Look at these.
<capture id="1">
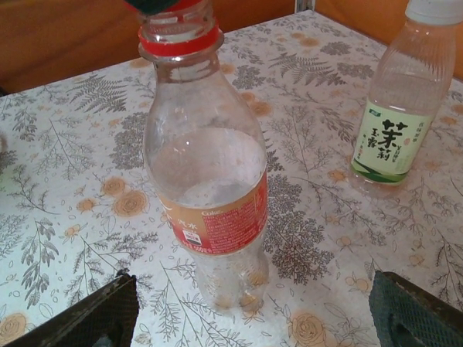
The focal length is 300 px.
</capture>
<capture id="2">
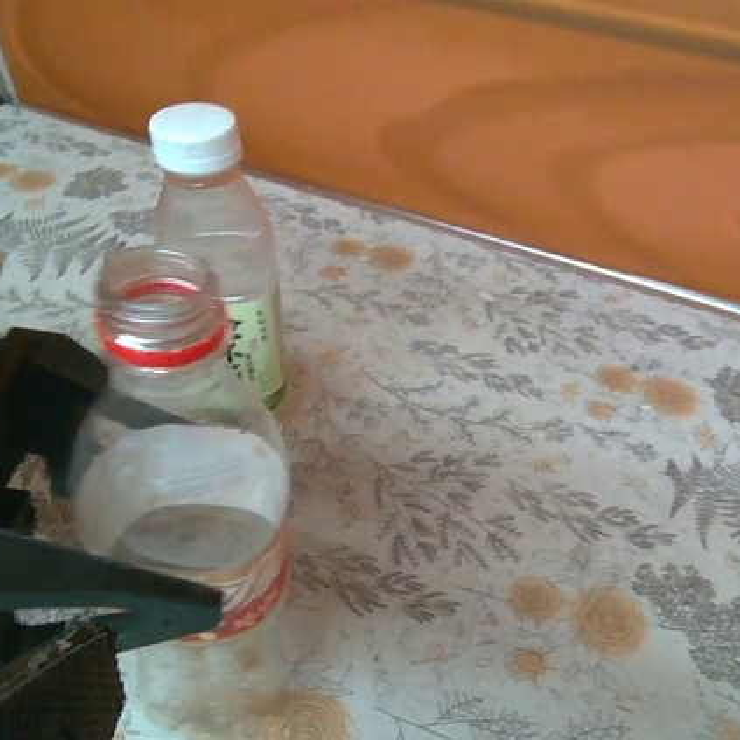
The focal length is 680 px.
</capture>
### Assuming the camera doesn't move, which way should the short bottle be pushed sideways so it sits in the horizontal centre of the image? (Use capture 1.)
Left.

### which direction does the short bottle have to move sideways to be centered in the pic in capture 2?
Right.

